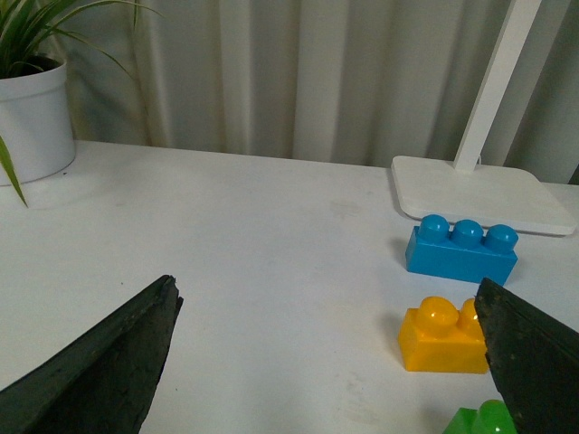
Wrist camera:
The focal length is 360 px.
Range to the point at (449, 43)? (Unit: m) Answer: 0.538 m or so.
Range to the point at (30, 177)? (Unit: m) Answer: 0.500 m or so.
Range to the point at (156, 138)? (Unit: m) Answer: 0.684 m or so.
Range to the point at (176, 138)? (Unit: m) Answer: 0.672 m or so.
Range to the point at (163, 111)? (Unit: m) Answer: 0.636 m or so.
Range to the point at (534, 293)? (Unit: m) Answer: 0.368 m or so.
